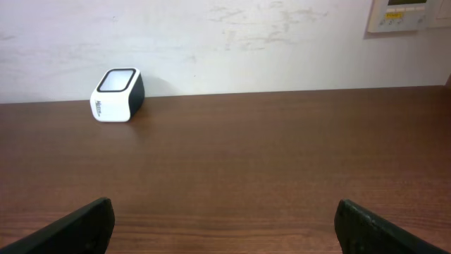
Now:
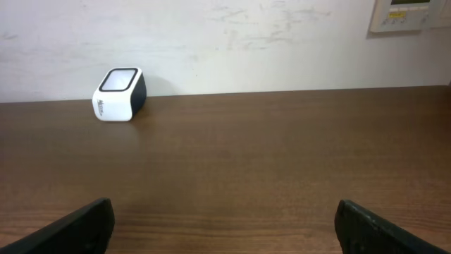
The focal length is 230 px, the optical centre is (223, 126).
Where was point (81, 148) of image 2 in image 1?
[79, 149]
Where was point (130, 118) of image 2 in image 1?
[128, 118]
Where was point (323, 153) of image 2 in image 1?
[321, 153]
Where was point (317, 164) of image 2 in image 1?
[315, 164]
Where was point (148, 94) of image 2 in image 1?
[146, 95]
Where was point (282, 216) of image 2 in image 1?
[281, 216]
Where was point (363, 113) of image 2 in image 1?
[361, 113]
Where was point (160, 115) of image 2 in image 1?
[158, 115]
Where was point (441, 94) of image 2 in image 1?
[438, 94]
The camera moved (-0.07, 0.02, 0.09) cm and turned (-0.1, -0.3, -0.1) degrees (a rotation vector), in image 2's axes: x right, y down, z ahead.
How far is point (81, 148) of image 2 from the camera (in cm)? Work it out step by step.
Match in image 1: (79, 149)
Lens distortion: small
With the camera's turn undone = (79, 149) rotated by (0.1, 0.3, 0.1) degrees = (81, 148)
Parallax in x = 81 - 81 = 0 px, too small to triangulate
Estimated depth ~ 43.2 cm
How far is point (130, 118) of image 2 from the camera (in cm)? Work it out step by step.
Match in image 1: (128, 118)
Lens distortion: small
With the camera's turn undone = (128, 118) rotated by (0.1, 0.3, 0.1) degrees = (129, 117)
Parallax in x = 129 - 130 = -1 px, too small to triangulate
Estimated depth ~ 50.9 cm
